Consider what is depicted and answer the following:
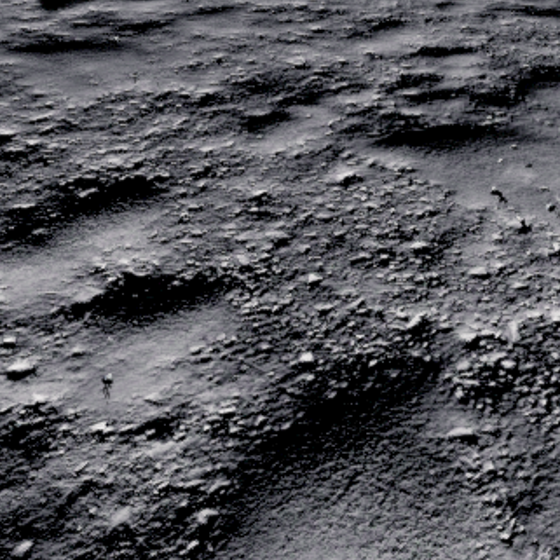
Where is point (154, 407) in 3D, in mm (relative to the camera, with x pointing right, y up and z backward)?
(-470, -476, -2420)

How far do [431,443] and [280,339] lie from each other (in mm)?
809

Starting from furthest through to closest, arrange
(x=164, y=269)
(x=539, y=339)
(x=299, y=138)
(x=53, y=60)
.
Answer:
1. (x=53, y=60)
2. (x=299, y=138)
3. (x=164, y=269)
4. (x=539, y=339)

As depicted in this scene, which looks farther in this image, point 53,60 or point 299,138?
point 53,60

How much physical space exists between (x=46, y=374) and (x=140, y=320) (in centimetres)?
42

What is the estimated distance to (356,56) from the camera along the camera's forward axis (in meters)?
5.33

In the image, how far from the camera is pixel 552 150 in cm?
368

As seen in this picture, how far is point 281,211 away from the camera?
3363 mm

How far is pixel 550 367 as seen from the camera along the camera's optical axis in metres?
2.33

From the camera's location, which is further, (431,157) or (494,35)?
(494,35)

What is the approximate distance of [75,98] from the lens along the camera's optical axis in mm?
4854

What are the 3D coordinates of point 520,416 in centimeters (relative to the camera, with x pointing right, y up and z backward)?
(95, -53, -218)

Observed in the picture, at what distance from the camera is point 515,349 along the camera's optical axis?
7.94ft

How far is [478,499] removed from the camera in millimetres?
1975

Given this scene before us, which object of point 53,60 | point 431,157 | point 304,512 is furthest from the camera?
point 53,60

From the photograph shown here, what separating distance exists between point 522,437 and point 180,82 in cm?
416

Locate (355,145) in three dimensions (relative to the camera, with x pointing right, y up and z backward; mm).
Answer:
(549, 980, -3925)

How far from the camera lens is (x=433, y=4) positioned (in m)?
6.77

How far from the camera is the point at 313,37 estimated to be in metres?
5.81

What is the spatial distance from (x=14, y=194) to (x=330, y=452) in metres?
2.67

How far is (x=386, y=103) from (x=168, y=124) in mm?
1760

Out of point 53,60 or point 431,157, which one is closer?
point 431,157

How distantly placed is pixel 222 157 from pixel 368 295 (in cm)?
170
